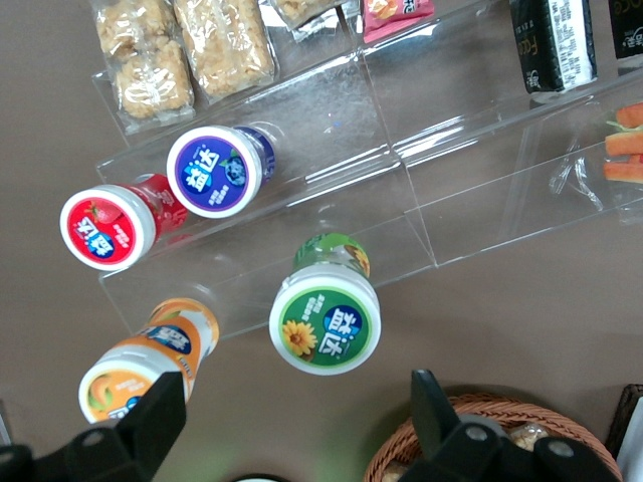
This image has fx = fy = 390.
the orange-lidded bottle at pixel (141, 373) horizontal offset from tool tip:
left by 3.5 inches
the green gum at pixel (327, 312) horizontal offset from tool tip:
right by 0.4 inches
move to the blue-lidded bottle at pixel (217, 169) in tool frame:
left by 2.2 inches, then up by 3.4 inches, then forward by 3.4 inches
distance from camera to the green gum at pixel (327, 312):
7.4 inches
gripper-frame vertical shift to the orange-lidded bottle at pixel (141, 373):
down by 0.9 inches
